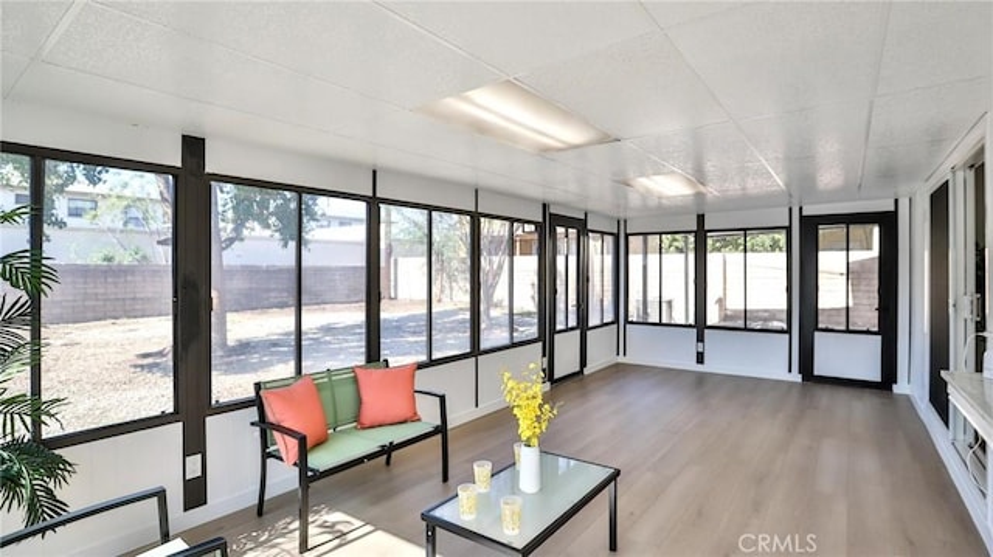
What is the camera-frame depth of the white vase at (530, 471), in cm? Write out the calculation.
Opposite edges: (529, 446), (529, 494)
Physical size across the line of sight ≈ 24.3 cm
Apparent size = 494 − 446 = 48 px
Focal length ≈ 510 px
Distance from the camera = focal length × physical size / apparent size = 510 × 24.3 / 48 = 258.2 cm
